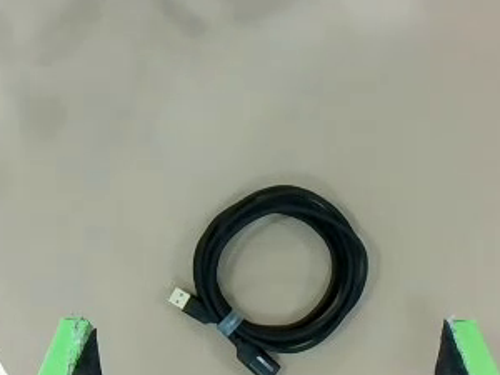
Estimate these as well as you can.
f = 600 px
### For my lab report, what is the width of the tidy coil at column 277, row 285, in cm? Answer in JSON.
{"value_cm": 11.7}

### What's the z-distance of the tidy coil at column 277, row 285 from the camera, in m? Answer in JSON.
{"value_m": 0.448}

